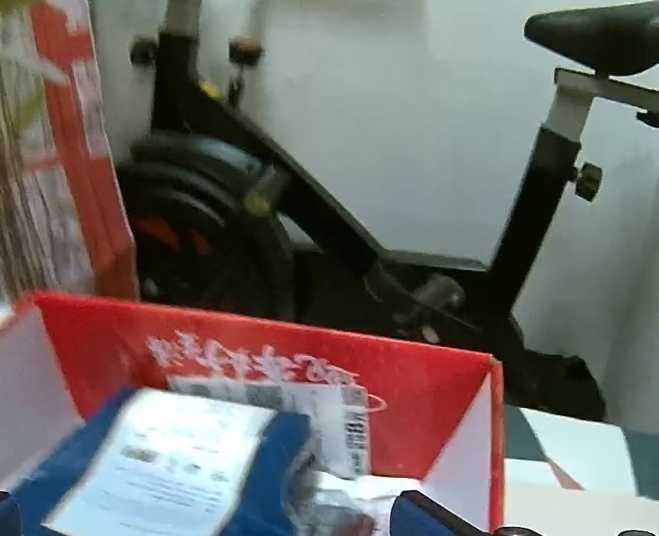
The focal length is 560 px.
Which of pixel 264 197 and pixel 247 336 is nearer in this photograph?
pixel 247 336

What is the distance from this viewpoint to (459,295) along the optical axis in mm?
678

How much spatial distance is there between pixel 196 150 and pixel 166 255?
211mm

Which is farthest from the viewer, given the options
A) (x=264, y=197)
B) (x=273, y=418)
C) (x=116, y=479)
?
(x=264, y=197)

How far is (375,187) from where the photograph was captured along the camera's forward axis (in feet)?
3.706

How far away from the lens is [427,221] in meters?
1.128

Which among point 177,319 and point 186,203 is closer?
point 177,319

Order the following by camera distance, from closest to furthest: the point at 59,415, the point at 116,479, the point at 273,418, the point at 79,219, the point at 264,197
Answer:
the point at 116,479
the point at 273,418
the point at 59,415
the point at 79,219
the point at 264,197

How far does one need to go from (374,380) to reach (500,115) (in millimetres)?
819

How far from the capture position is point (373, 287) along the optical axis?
0.703m

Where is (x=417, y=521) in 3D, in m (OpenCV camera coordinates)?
(0.021, 0.053, 0.114)

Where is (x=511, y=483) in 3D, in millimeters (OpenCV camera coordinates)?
(140, 150, 384)

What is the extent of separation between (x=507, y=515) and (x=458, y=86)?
82.4 centimetres

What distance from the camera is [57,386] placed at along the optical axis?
1.204 feet

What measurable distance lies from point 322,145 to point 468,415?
885 millimetres

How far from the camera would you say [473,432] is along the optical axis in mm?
287

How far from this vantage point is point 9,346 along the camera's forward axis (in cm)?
32.4

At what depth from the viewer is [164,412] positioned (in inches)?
12.76

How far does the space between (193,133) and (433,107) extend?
1.449ft

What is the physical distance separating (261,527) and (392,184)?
0.921 m

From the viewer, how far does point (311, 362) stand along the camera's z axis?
1.065 feet

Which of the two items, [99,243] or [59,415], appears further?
[99,243]

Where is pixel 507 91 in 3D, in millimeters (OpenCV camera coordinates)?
(334, -326, 975)
